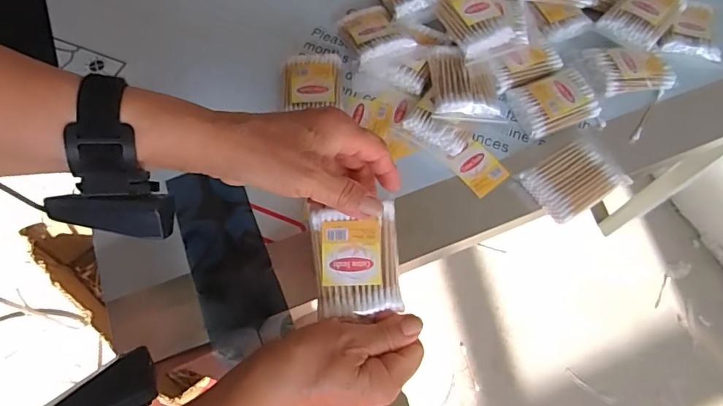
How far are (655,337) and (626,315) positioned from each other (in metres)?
0.056

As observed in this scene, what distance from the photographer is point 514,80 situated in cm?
44.7

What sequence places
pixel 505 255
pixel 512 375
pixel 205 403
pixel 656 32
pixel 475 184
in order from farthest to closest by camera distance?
pixel 505 255, pixel 512 375, pixel 656 32, pixel 475 184, pixel 205 403

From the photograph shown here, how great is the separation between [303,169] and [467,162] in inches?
7.62

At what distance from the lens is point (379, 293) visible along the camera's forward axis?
12.40 inches

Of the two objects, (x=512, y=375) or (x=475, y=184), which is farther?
(x=512, y=375)

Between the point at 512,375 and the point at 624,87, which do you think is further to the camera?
the point at 512,375

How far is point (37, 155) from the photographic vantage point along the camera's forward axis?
10.16 inches

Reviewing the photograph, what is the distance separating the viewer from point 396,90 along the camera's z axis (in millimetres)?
448

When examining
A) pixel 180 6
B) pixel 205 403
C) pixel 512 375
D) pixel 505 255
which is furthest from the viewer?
pixel 505 255

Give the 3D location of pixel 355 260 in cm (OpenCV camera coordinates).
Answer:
(-0.4, 3.9, 31.6)

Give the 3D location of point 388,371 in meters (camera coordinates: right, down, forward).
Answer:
(0.017, 0.106, 0.293)

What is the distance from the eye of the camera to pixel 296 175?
10.93 inches

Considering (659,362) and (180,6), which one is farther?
(659,362)

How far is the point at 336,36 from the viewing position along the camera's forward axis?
18.78 inches

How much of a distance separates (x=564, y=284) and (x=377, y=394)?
678mm

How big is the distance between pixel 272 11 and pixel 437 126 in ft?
0.753

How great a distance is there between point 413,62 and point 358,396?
29.8 cm

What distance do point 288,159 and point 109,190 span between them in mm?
114

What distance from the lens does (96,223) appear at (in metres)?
0.296

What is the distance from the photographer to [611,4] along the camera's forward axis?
491 mm

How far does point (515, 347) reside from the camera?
80.8 centimetres

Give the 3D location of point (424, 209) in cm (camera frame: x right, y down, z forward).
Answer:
(5.5, 0.6, 40.3)
